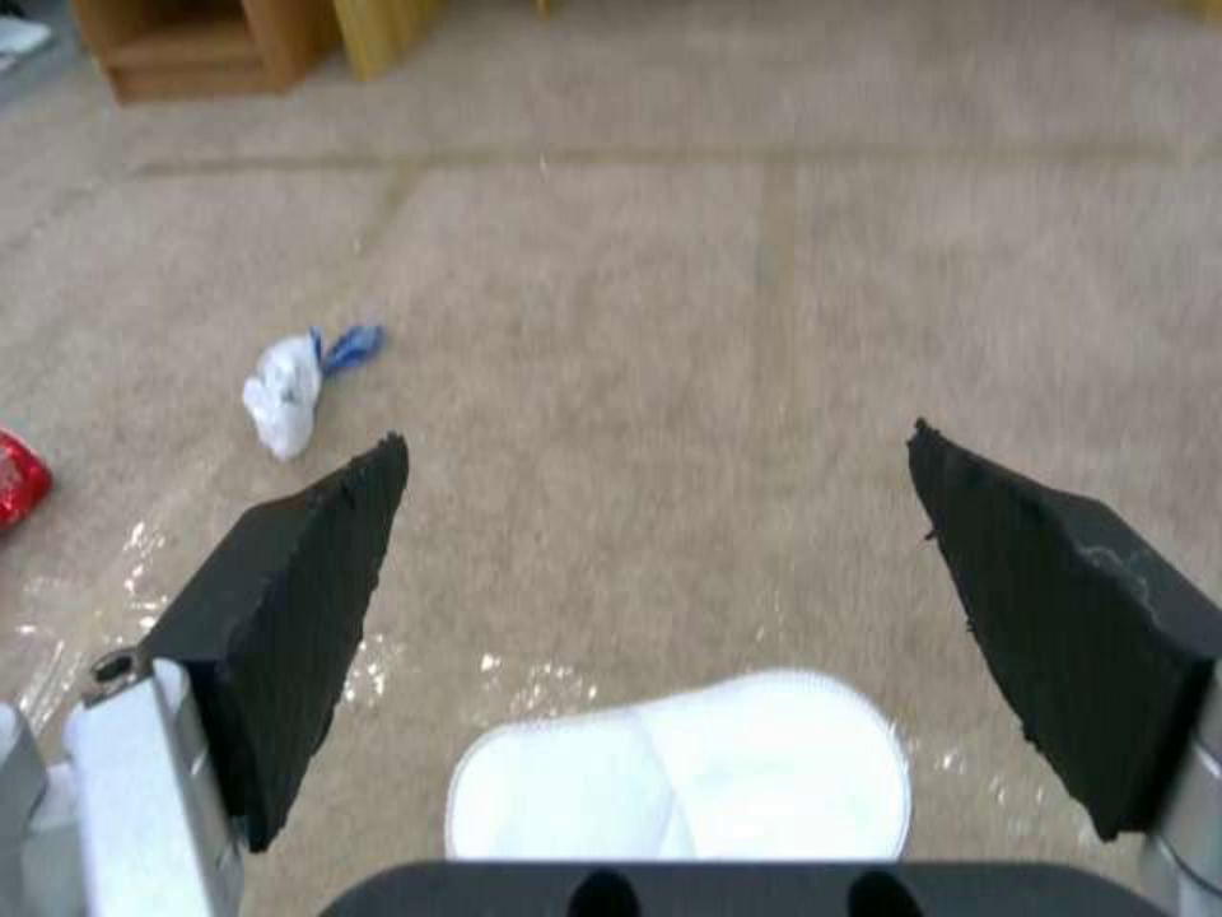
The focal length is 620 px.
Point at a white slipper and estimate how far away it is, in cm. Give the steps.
Position in the image: (770, 766)
Endpoints: (459, 764), (905, 766)
Size in the image = sqrt((905 - 459)**2 + (766 - 764)**2) = 446 px
True size ~ 27.9 cm
Distance = focal length * true size / size in the image = 620 * 27.9 / 446 = 38.8 cm
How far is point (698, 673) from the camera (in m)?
0.428
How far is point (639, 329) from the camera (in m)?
0.646
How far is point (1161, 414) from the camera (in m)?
0.500
